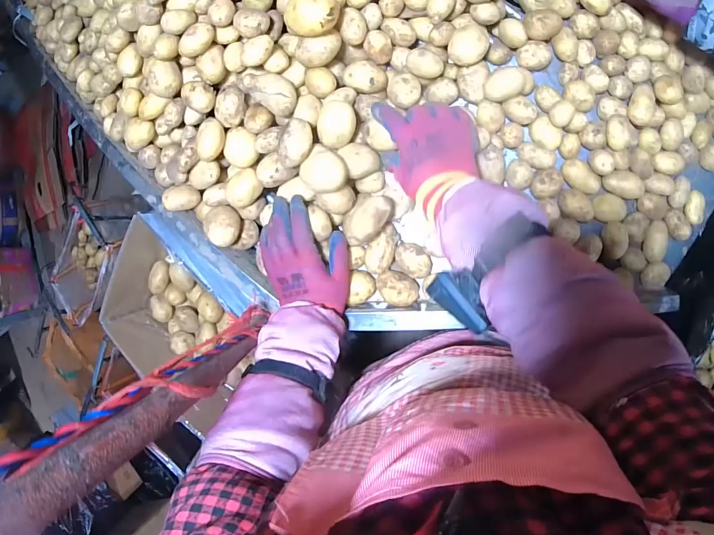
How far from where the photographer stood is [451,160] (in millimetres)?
384

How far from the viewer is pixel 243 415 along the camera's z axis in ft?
1.13

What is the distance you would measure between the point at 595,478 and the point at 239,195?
19.07 inches

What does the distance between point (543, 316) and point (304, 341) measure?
252 mm

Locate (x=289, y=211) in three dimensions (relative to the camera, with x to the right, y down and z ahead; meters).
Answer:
(-0.083, -0.066, 0.478)

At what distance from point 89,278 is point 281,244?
28.05 inches

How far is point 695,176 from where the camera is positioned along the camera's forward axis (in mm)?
431

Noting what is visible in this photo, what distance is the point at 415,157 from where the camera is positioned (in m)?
0.39

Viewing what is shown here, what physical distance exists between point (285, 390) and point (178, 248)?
30.6cm

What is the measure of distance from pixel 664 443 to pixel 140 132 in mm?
666

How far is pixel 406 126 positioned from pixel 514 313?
22.6 centimetres

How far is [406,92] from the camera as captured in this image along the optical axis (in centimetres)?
45.1

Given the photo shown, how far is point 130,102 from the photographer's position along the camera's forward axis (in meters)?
0.46

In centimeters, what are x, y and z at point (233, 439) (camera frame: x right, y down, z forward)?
(-11.7, 15.2, 32.2)

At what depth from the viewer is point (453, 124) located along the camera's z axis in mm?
396

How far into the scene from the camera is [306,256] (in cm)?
47.3

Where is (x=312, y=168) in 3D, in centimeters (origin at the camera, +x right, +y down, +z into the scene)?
(-5.4, -11.3, 45.2)

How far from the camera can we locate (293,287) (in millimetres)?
481
